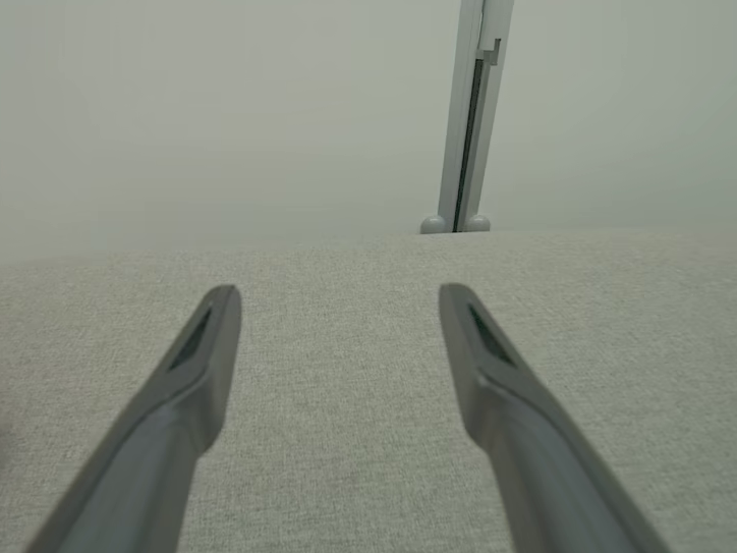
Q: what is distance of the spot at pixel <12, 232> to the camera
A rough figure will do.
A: It's about 72 cm away.
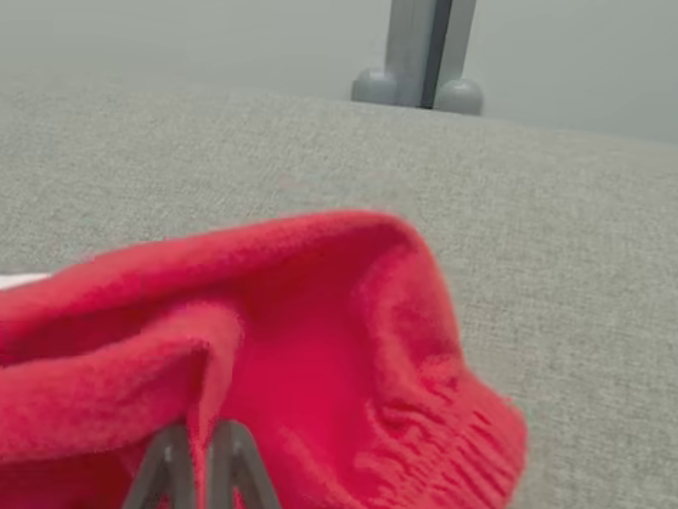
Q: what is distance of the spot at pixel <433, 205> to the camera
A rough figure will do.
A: It's about 27 cm away.
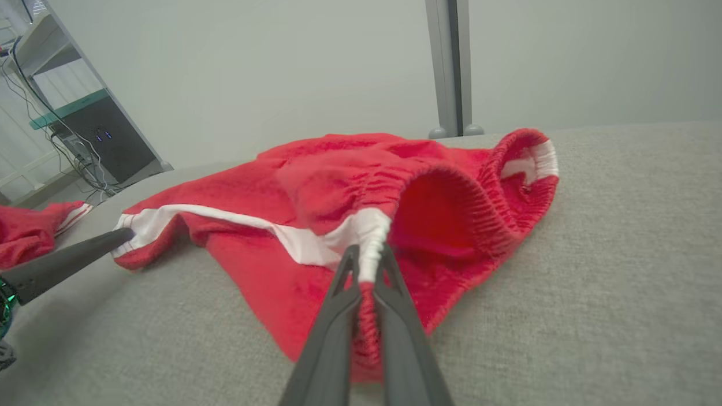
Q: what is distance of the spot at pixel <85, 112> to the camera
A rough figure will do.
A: It's about 170 cm away.
